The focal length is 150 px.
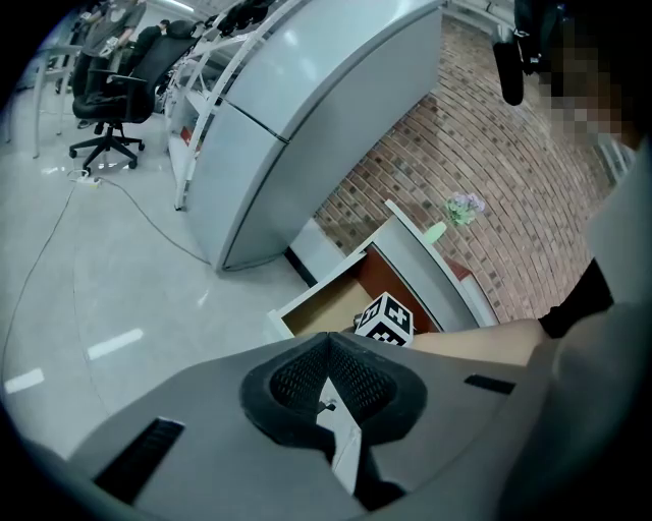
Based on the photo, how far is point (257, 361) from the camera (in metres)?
0.063

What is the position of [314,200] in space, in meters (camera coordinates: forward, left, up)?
(0.848, 0.075, 0.334)

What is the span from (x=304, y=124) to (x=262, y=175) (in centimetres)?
20.7

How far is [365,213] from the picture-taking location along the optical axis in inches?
35.96

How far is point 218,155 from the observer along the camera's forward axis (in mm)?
495

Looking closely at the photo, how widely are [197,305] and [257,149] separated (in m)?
0.704

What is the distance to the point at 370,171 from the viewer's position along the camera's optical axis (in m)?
0.840

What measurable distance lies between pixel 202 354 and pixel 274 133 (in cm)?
86.0

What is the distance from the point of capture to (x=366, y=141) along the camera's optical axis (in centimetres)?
65.5

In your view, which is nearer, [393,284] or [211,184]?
[393,284]

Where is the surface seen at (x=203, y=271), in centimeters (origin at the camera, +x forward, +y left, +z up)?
(68.8, 65.6, -6.3)

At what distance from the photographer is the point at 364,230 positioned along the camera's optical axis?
3.081ft

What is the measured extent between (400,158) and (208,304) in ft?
4.191

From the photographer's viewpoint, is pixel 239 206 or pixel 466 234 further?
pixel 466 234

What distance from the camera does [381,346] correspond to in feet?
0.273

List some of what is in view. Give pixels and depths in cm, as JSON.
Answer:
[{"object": "brick wall", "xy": [429, 141], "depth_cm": 65.2}]

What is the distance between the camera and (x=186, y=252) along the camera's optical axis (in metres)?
0.682
